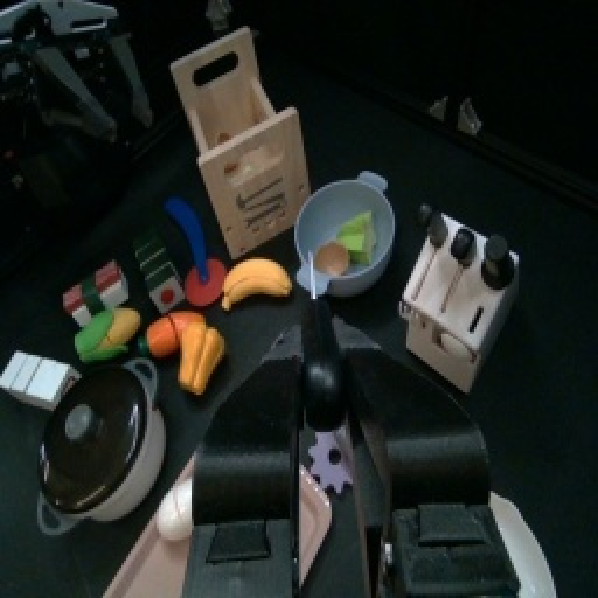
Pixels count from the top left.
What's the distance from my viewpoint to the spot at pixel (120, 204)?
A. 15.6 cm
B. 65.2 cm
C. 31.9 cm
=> B
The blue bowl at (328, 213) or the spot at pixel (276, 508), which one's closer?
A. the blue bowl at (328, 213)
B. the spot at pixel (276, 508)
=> B
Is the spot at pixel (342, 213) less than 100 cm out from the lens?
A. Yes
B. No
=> A
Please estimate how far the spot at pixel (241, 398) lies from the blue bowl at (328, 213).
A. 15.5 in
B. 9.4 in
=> A
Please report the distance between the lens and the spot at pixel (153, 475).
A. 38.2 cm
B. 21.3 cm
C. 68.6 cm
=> A
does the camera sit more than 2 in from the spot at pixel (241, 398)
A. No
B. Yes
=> B
